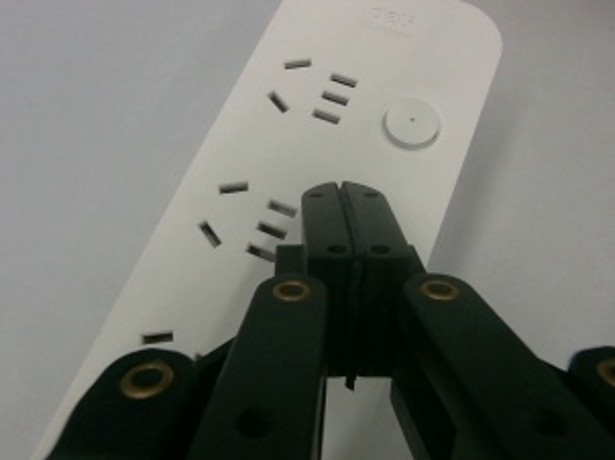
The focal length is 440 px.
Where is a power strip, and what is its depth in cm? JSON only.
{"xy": [353, 106], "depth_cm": 12.4}
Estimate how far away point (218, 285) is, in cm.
11.0
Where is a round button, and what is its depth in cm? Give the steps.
Location: (412, 121)
Opposite edges: (383, 124), (438, 124)
Size in pixels = 438 - 383 = 55 px
Real size ≈ 1.5 cm
Depth = focal length · real size / size in pixels = 440 · 1.5 / 55 = 12.0 cm
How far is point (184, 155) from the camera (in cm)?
15.6
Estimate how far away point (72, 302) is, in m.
0.142
